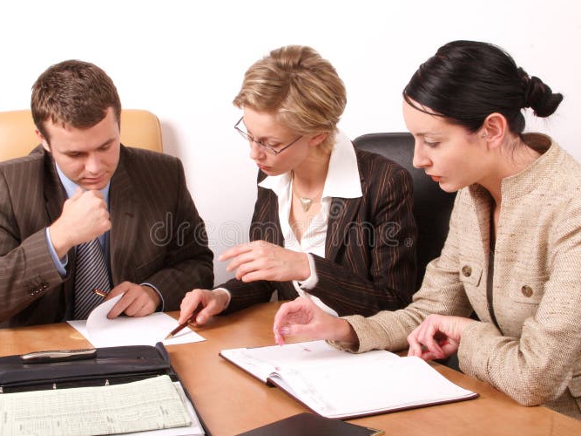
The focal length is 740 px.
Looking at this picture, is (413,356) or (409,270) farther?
(409,270)

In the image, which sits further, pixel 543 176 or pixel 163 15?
pixel 163 15

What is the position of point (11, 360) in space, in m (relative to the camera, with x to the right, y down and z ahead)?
(-0.51, 0.26, 1.35)

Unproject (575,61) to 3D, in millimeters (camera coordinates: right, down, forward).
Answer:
(1069, -587, 2811)

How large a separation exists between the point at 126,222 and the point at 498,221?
1007mm

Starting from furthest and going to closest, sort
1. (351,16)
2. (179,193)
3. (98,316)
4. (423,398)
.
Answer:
1. (351,16)
2. (179,193)
3. (98,316)
4. (423,398)

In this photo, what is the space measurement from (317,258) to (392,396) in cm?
59

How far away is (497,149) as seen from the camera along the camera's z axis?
1479 mm

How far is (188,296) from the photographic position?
1.77 meters

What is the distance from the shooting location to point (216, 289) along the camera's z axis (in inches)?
72.6

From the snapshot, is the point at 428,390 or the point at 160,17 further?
the point at 160,17

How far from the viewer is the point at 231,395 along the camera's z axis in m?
1.28

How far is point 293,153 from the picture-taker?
1.98m

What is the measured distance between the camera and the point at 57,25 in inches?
94.0

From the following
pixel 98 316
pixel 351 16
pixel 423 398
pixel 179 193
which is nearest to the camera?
pixel 423 398

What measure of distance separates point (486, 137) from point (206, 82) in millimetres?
1344

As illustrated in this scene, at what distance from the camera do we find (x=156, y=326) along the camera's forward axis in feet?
5.65

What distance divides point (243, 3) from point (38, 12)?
0.68m

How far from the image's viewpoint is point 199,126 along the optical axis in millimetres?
2603

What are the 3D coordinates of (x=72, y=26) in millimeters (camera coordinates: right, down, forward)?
(-705, -619, 2407)

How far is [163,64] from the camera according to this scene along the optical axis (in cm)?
252

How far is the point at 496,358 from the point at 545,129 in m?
1.69

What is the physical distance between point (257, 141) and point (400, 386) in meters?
0.87
